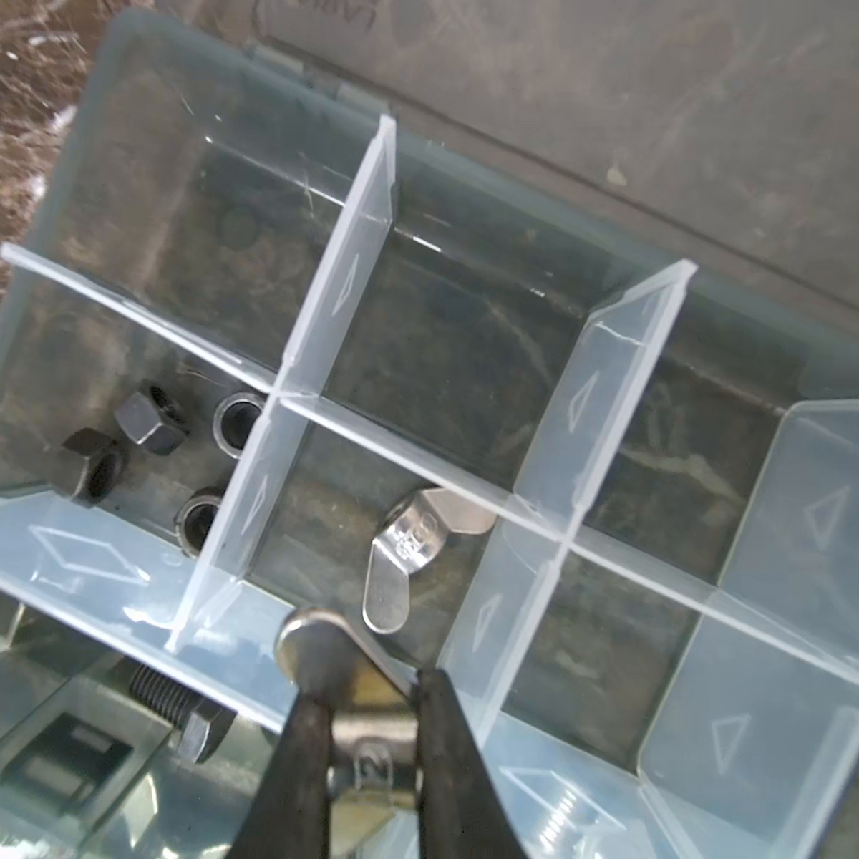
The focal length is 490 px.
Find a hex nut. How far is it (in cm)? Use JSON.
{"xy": [197, 514], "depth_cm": 15.9}
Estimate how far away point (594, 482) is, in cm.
10.7
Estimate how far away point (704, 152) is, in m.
0.160
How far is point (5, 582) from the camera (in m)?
0.111
